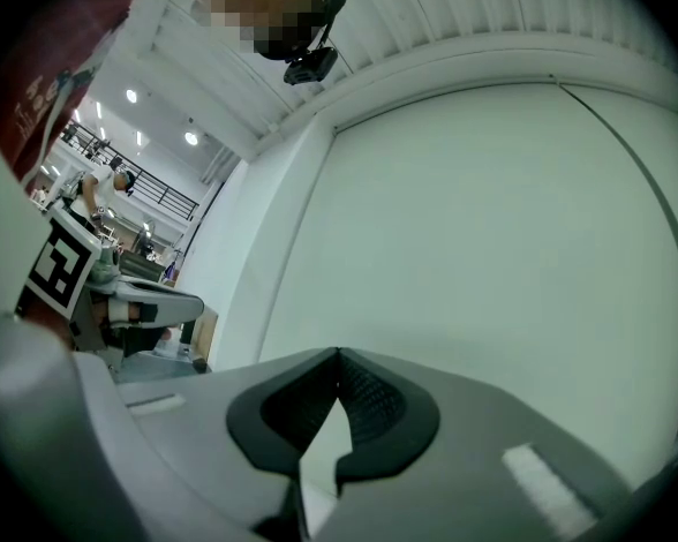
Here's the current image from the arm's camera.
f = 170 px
The point at (322, 202) is how far from the camera? In centimeters, please. A rough figure will do. -> 94 cm.
The point at (461, 166) is how far from the camera? In centimeters, please. A rough figure will do. -> 54 cm.
The point at (420, 262) is how far from the camera? In centimeters, please. A rough figure will do. -> 52 cm.
